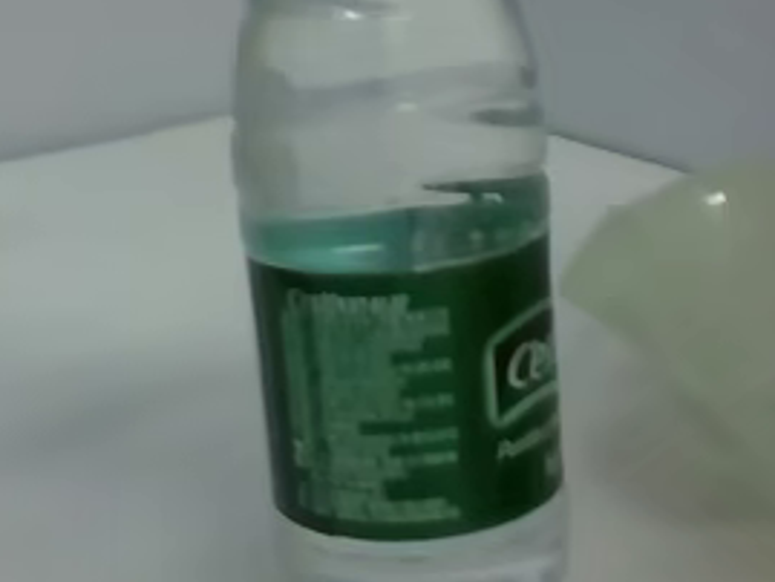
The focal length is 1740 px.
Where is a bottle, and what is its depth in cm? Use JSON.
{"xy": [390, 139], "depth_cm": 32.0}
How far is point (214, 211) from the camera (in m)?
0.763
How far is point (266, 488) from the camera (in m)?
0.489
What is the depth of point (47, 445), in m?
0.533
